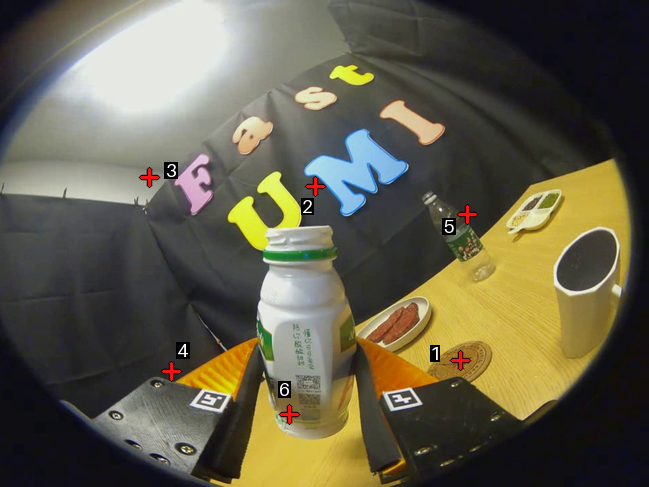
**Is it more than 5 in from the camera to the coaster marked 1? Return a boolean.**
true

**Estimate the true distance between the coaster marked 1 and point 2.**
around 30.8 in

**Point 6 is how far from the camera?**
around 3.8 in

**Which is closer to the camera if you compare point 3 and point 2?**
point 2

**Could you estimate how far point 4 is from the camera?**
around 21.2 in

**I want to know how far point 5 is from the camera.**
around 27.0 in

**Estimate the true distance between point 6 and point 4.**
around 32.2 in

